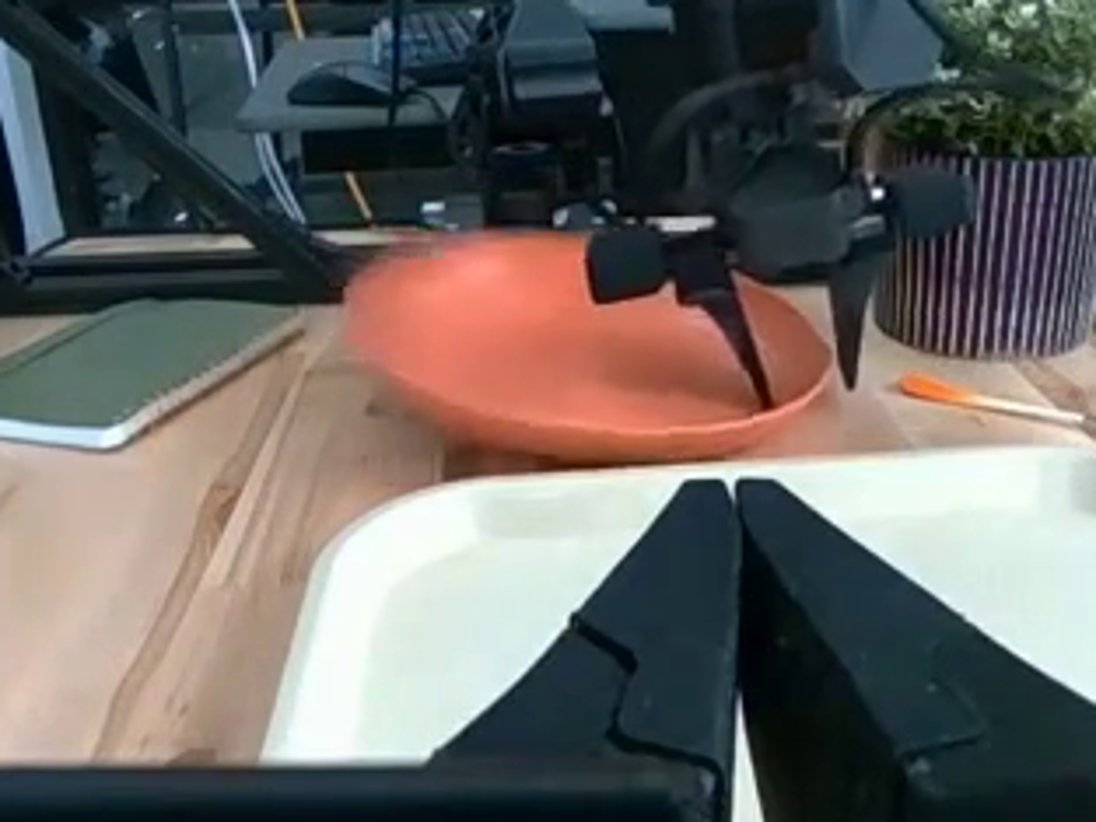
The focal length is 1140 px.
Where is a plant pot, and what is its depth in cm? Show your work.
Location: (989, 288)
Endpoints: (986, 354), (998, 158)
Size in pixels = √((998 - 986)² + (354 - 158)²) = 196 px
Actual size ≈ 11.9 cm
Depth = focal length · actual size / size in pixels = 1140 · 11.9 / 196 = 69.2 cm
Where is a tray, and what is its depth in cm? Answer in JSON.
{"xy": [1083, 550], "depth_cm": 47.3}
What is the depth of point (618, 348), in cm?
69.3
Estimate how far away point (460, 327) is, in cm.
66.0
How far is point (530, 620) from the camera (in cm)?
43.0
